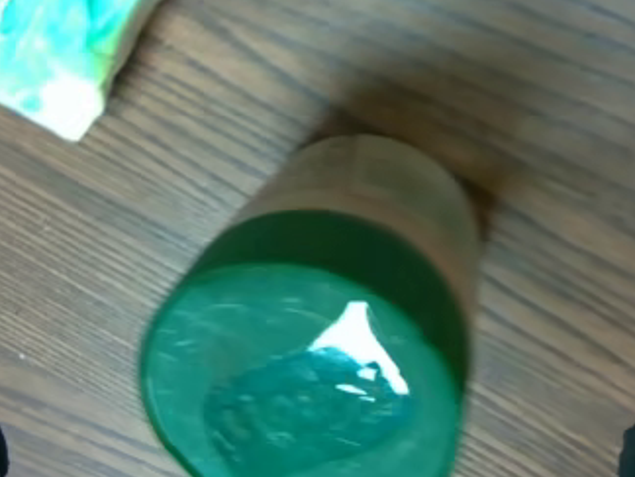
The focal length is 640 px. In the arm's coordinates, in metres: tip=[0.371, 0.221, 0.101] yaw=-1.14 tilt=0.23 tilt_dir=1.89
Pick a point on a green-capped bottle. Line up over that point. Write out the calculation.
Green-capped bottle: pixel (304, 352)
Where the gripper would land: (349, 366)
Offset right in the picture ≈ -0.008 m
Offset up in the picture ≈ 0.002 m
Picture right, in the arm's axes = (cos(yaw), sin(yaw)) = (cos(-1.14), sin(-1.14)) = (0.418, -0.909)
Picture up, in the arm's axes = (-sin(yaw), cos(yaw)) = (0.909, 0.418)
Move = offset right * picture right + offset up * picture up = -0.008 * (0.418, -0.909) + 0.002 * (0.909, 0.418) = (-0.002, 0.008) m
Target = tip + move = (0.371, 0.221) + (-0.002, 0.008) = (0.369, 0.229) m
Distance to move = sqrt((-0.002)^2 + 0.008^2) = 0.008 m
Lined up already (within 0.02 m)? 0.008 < 0.02, so yes
